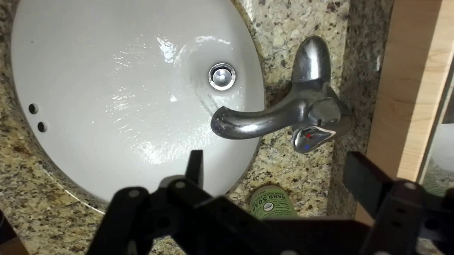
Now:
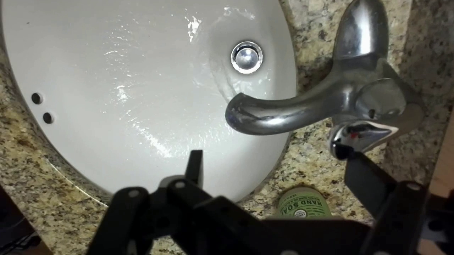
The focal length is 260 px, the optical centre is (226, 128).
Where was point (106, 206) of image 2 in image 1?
[94, 209]
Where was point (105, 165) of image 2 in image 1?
[93, 171]
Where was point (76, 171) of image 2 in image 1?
[66, 176]
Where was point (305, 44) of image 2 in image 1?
[271, 70]
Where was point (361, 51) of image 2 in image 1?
[311, 77]
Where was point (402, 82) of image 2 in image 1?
[338, 100]
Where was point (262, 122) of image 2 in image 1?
[240, 129]
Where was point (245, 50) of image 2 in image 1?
[220, 70]
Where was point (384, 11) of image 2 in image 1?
[326, 48]
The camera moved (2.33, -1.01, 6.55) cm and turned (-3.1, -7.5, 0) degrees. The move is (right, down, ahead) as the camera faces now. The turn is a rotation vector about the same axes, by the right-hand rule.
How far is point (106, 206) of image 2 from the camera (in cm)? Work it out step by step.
Same point in image 1: (94, 209)
Lens distortion: small
Corrected for the turn = (94, 209) rotated by (3.1, 7.5, 0) degrees = (136, 190)
Parallax in x = 136 - 106 = 30 px
Pixels from centre = 136 - 226 = -90 px
Depth = (focal length · move right - pixels from centre · move ahead) / parallax = (260 · 2.33 - (-90) · 6.55) / 30 = (605.8 - (-589.5)) / 30 = 1195.3 / 30 = 39.8 cm
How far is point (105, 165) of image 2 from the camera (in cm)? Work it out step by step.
Same point in image 1: (93, 171)
Lens distortion: small
Corrected for the turn = (93, 171) rotated by (3.1, 7.5, 0) degrees = (134, 155)
Parallax in x = 134 - 105 = 29 px
Pixels from centre = 134 - 226 = -92 px
Depth = (focal length · move right - pixels from centre · move ahead) / parallax = (260 · 2.33 - (-92) · 6.55) / 29 = (605.8 - (-602.6)) / 29 = 1208.4 / 29 = 41.7 cm
